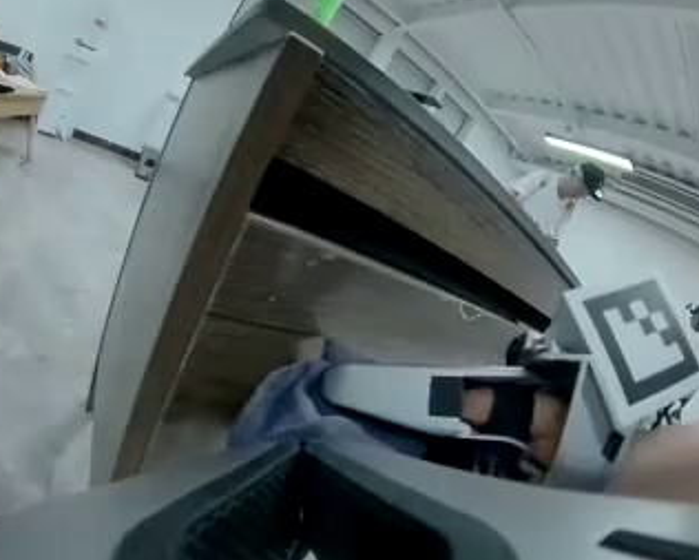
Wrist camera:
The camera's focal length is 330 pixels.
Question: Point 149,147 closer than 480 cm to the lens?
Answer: yes

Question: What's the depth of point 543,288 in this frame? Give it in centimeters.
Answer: roughly 38.3 cm

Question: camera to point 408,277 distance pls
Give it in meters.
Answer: roughly 0.245 m

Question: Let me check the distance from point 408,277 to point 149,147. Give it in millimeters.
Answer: roughly 3102 mm

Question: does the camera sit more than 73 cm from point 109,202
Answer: yes

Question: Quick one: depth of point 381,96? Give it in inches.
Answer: roughly 6.5 in

